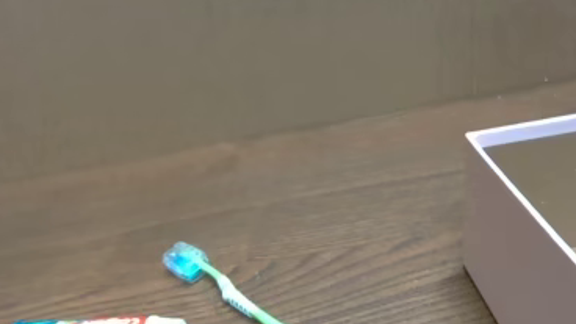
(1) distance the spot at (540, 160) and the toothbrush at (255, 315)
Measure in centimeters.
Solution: 21.1 cm.
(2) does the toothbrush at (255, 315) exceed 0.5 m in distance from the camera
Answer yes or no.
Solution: No.
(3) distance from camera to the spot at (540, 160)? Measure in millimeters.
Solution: 324 mm.
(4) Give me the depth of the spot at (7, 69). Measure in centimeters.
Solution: 57.0 cm.
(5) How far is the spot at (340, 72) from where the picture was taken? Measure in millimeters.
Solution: 599 mm.
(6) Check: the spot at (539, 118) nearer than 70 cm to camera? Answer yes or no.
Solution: Yes.
